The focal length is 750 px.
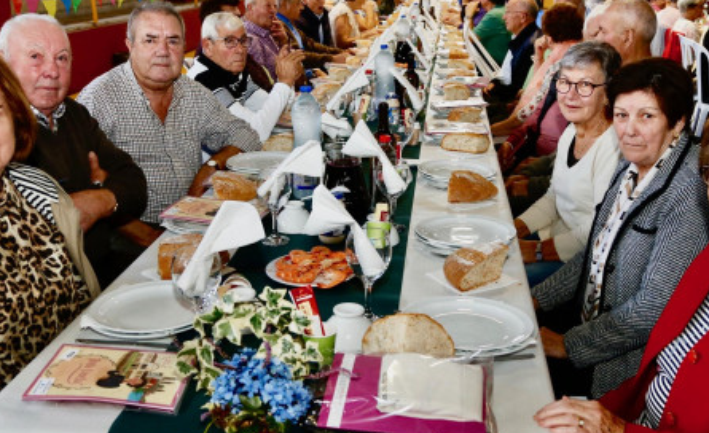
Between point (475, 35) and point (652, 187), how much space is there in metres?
5.00

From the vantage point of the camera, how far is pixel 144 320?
1.49m

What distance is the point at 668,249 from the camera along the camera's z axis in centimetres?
163

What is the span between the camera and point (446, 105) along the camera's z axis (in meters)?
3.91

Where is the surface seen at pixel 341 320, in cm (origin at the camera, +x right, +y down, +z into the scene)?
(-2, 18, 134)

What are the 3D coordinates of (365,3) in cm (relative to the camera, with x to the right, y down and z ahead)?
(13, -231, 816)

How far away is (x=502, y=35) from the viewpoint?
6333 millimetres

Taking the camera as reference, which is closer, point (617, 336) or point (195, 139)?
point (617, 336)

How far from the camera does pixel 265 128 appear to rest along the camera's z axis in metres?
3.39

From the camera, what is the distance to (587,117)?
2.52m

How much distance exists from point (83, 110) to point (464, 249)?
1417mm

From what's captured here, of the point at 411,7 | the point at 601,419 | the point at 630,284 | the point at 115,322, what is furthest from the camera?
the point at 411,7

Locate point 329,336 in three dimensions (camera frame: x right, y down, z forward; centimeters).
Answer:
(-4, 19, 117)

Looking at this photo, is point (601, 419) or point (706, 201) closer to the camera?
point (601, 419)

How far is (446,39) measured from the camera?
7.65 m

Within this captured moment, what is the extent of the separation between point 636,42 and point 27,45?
2476mm

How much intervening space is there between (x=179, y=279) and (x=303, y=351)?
35 cm

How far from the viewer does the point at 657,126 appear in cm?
181

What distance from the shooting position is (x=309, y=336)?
1.16 metres

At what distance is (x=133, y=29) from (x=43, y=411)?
6.27ft

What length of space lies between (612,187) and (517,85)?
3.55 metres

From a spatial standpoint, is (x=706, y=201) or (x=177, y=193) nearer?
(x=706, y=201)

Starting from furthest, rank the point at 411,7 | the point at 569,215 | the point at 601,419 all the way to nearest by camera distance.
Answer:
the point at 411,7, the point at 569,215, the point at 601,419
